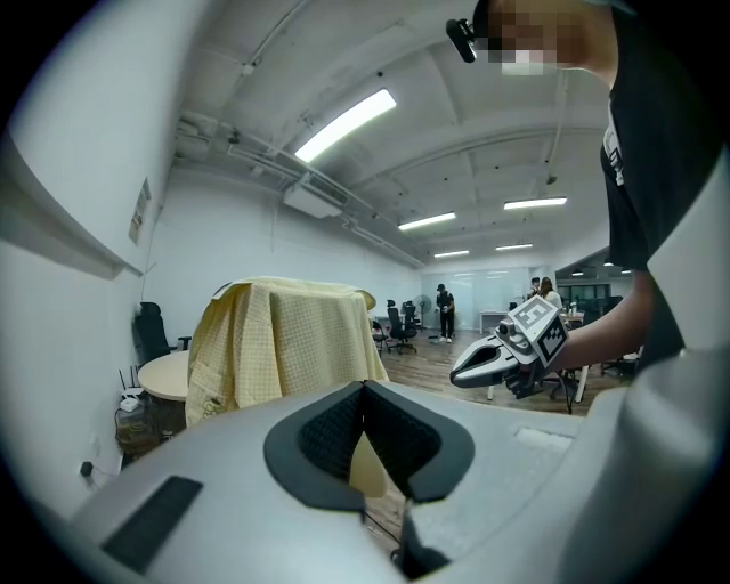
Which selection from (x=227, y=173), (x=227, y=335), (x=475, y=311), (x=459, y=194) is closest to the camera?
(x=227, y=335)

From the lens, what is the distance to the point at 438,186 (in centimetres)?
335.6

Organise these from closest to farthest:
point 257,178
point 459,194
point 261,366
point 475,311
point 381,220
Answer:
point 261,366 < point 257,178 < point 459,194 < point 381,220 < point 475,311

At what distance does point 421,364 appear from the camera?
2.99 meters

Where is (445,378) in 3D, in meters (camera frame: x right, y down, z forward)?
(1.207, 1.303, 2.353)

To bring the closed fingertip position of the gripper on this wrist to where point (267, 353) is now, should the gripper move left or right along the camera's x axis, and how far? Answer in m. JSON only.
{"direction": "left", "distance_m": 0.151}

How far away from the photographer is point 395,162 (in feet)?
8.22

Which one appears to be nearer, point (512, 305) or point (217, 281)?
point (217, 281)

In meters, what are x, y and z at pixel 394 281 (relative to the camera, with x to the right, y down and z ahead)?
(0.966, -0.416, 5.959)

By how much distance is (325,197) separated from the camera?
8.907 feet

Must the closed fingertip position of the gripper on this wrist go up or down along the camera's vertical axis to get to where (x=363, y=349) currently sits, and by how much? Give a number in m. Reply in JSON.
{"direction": "down", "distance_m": 0.073}

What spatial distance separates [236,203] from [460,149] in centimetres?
355.2

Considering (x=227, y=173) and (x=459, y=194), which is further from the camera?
(x=459, y=194)

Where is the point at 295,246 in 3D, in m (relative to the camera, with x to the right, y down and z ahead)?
(-1.303, -0.856, 3.013)

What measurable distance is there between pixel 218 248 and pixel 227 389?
8.684 feet

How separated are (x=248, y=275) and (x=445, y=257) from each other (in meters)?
6.41

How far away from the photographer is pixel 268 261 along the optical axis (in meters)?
2.59

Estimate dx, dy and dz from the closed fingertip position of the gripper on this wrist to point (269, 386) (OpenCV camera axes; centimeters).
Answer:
(-14.5, 7.9, 9.9)

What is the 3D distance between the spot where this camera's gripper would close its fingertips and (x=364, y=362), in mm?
281

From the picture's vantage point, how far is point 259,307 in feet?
0.80

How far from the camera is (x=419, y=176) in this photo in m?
3.08

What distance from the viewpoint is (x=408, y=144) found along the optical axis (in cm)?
212.7

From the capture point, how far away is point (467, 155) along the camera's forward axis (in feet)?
7.42

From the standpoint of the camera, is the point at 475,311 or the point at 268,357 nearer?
the point at 268,357

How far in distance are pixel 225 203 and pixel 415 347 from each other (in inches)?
190.38

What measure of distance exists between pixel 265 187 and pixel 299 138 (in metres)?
1.05

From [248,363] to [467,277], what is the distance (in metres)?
6.94
